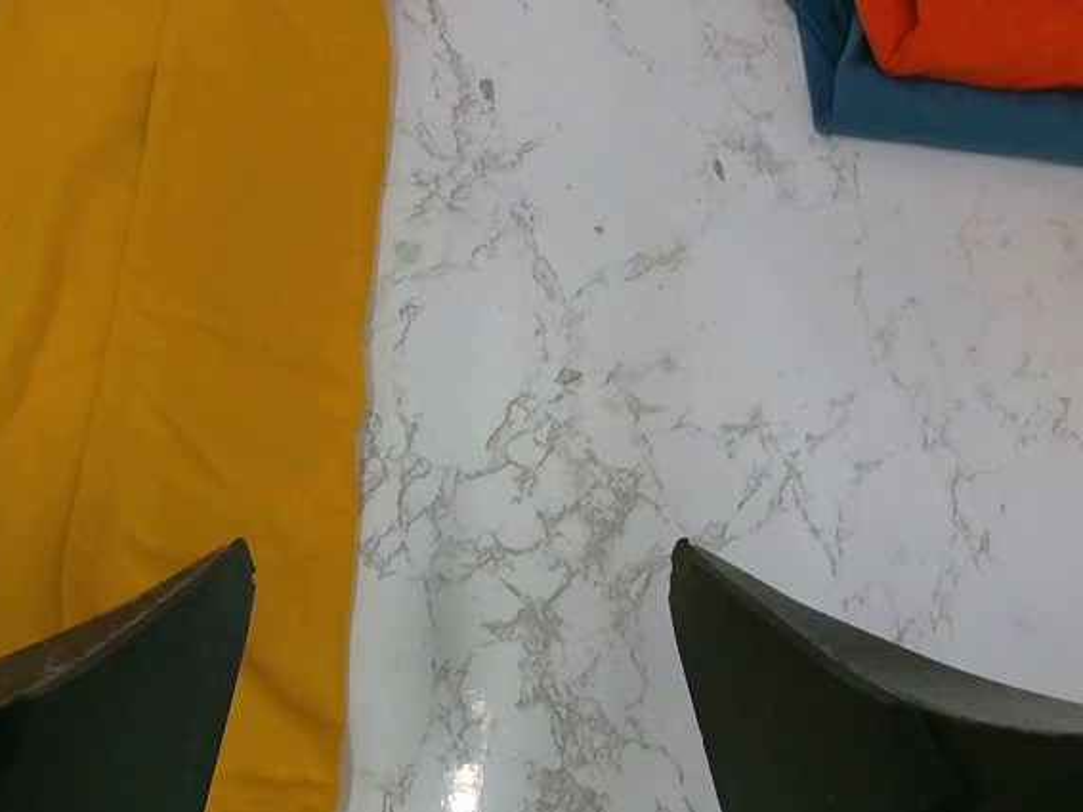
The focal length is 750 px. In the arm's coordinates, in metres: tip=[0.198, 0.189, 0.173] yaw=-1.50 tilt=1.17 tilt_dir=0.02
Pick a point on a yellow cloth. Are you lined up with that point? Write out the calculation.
Yellow cloth: pixel (121, 381)
Spot straight below the gripper: (416, 630)
Error right in the image: about -0.123 m
Error up in the image: about 0.099 m
Image right, in the arm's axes = (cos(yaw), sin(yaw)) = (cos(-1.50), sin(-1.50)) = (0.071, -0.997)
Image up, in the arm's axes = (-sin(yaw), cos(yaw)) = (0.997, 0.071)
Move = error right * image right + error up * image up = -0.123 * (0.071, -0.997) + 0.099 * (0.997, 0.071) = (0.090, 0.130) m
Target = tip + move = (0.198, 0.189) + (0.090, 0.130) = (0.288, 0.319) m
Length of the move = sqrt(0.090^2 + 0.130^2) = 0.158 m
Lined up (within 0.02 m)? 0.158 >= 0.02, so no
